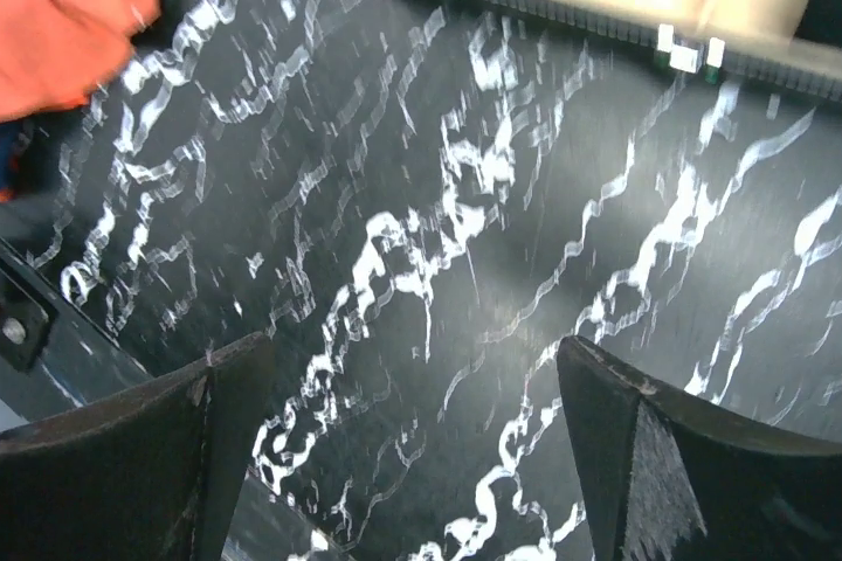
Q: Would the hand remain short of the orange cloth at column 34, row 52 following a 60 centimetres forward move along its axis?
A: No
Q: Give the lateral move that would center the gripper on the orange cloth. Tell me briefly.
A: 26.7 centimetres left to line up with the orange cloth.
